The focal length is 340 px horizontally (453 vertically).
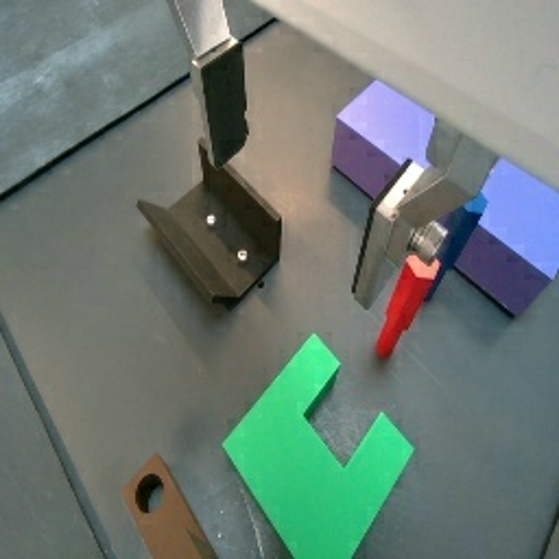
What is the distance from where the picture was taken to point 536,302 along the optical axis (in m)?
0.335

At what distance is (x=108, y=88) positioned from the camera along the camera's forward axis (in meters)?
0.433

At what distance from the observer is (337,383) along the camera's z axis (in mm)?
298

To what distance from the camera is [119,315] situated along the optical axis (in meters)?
0.326

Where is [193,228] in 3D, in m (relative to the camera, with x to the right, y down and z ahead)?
(-0.085, -0.041, 0.364)

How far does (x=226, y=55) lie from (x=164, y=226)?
220 mm

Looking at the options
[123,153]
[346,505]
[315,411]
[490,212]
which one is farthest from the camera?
[123,153]

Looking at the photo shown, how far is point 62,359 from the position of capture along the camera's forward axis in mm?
306

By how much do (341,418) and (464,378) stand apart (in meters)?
0.115

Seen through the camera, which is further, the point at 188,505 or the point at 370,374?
the point at 370,374

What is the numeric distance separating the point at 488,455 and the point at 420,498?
0.066m

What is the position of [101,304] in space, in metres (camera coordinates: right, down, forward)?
(-0.168, 0.019, 0.331)

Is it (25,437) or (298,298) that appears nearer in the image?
(25,437)

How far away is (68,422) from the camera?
0.927 ft

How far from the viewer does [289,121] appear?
452mm

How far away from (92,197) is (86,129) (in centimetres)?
8.0

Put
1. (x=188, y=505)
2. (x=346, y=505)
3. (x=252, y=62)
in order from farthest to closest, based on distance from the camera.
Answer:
(x=252, y=62)
(x=188, y=505)
(x=346, y=505)

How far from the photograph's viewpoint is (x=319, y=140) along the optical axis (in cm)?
43.6

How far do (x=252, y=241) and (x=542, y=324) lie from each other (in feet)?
0.951

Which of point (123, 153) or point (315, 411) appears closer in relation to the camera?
point (315, 411)

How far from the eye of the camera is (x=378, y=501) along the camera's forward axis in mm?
232

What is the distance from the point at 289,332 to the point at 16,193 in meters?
0.343

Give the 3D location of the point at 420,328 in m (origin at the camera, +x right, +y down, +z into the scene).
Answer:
(0.139, 0.035, 0.322)
